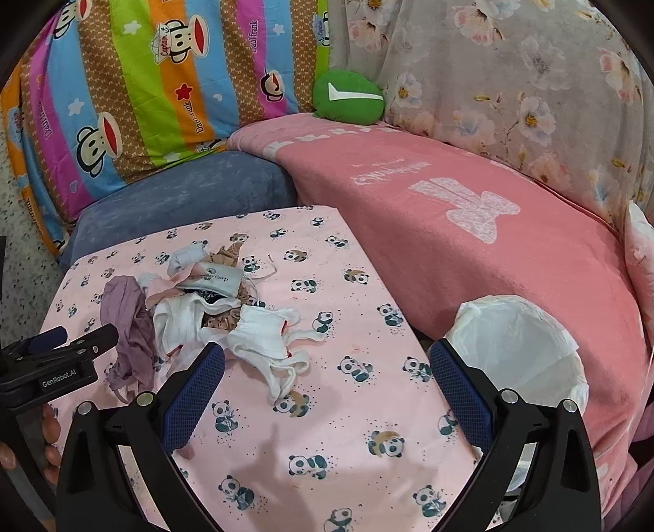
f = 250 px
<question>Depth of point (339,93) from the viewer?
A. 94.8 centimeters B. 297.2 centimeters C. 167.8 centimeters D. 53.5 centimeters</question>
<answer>A.</answer>
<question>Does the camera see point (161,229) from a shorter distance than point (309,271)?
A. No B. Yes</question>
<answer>A.</answer>
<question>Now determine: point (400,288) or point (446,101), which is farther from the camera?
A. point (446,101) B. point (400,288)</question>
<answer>A.</answer>
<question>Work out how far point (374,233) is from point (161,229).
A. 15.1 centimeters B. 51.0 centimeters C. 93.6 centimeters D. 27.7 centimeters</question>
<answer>B.</answer>
